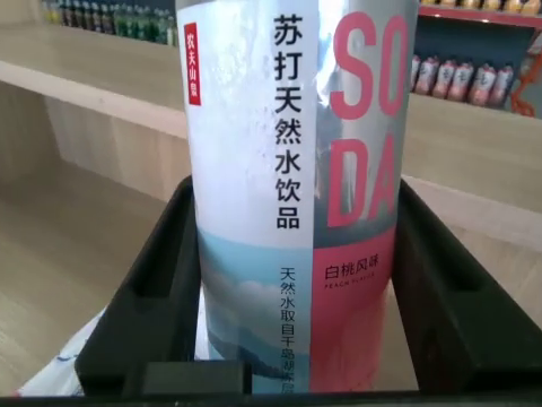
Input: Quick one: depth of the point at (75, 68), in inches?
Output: Somewhere near 15.4 inches.
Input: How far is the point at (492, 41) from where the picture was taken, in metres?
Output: Somewhere near 1.755 metres.
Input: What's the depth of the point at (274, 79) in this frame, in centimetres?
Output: About 7.0 centimetres.
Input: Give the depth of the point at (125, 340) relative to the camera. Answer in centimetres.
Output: It's 6.8 centimetres away.
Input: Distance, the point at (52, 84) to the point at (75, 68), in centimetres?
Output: 3.1 centimetres
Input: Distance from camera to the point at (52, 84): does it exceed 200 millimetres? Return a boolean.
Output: true
